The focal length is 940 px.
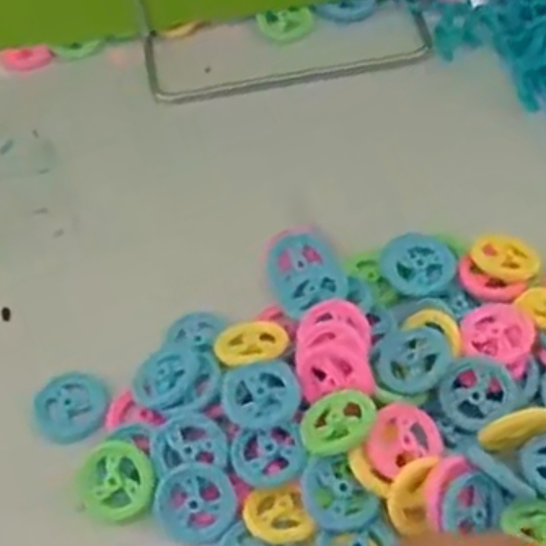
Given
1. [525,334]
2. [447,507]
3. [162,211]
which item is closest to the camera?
[447,507]

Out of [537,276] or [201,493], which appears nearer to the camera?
[201,493]

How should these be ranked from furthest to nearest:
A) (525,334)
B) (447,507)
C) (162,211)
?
(162,211) → (525,334) → (447,507)

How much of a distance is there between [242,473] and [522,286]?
5.58 inches

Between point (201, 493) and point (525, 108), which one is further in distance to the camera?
point (525, 108)

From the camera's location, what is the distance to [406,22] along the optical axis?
505 millimetres

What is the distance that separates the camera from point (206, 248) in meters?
0.452

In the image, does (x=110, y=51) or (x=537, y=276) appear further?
(x=110, y=51)

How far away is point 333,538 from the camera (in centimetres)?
33.6

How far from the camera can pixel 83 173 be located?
0.472m

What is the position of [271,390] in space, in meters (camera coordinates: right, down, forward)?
(-0.001, 0.045, 0.362)

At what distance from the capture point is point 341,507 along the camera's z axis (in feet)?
1.113

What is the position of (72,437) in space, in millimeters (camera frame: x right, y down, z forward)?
(-80, 66, 379)

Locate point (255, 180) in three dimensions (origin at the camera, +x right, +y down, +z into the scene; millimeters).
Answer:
(-9, -46, 473)

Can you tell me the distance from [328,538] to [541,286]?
0.144m

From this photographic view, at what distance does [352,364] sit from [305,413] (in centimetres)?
2.6

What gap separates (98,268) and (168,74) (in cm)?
12.3

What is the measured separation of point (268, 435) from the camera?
1.173 feet

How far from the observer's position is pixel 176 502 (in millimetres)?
349

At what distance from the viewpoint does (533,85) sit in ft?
1.526

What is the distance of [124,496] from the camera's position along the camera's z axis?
355 mm

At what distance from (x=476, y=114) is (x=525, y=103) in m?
0.025

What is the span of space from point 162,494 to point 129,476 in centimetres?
1.5
